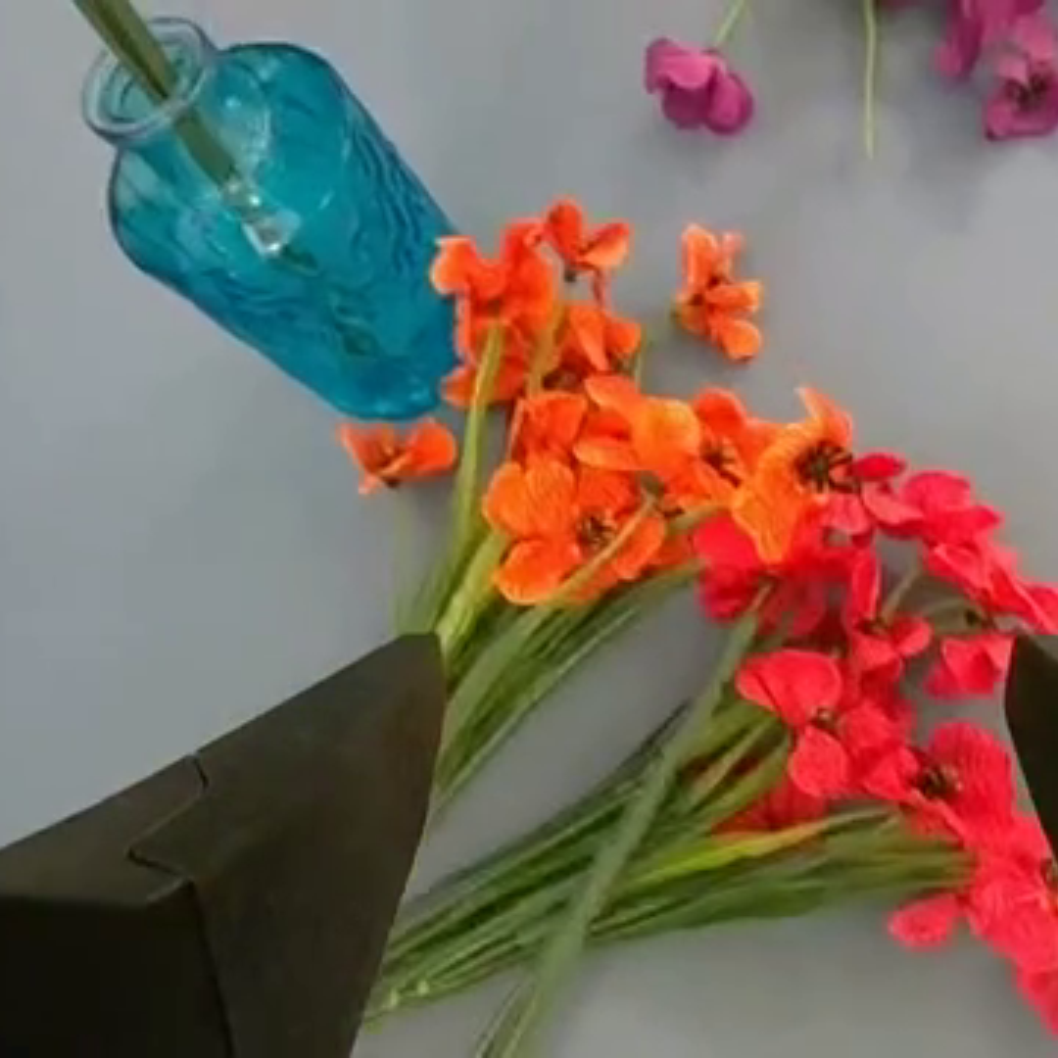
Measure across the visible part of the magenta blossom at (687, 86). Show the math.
Real span: about 3.1 cm
Edge pixels: (644, 76), (750, 101)
Apparent span = sqrt((750 - 644)^2 + (101 - 76)^2) = 109 px
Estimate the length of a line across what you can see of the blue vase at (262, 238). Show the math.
Real span: about 5.8 cm
Edge pixels: (209, 313), (359, 103)
Apparent span = sqrt((359 - 209)^2 + (313 - 103)^2) = 258 px
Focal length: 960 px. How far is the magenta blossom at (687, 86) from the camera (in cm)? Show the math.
Depth = focal length * real span / apparent span = 960 * 3.1 / 109 = 27.3 cm
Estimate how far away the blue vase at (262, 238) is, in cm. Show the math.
Depth = focal length * real span / apparent span = 960 * 5.8 / 258 = 21.6 cm
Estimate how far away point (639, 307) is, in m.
0.273
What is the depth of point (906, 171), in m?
0.265
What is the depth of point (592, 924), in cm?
21.4
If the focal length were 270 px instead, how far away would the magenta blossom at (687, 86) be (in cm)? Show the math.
Depth = focal length * real span / apparent span = 270 * 3.1 / 109 = 7.7 cm
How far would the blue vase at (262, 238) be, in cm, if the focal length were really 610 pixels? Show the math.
Depth = focal length * real span / apparent span = 610 * 5.8 / 258 = 13.7 cm
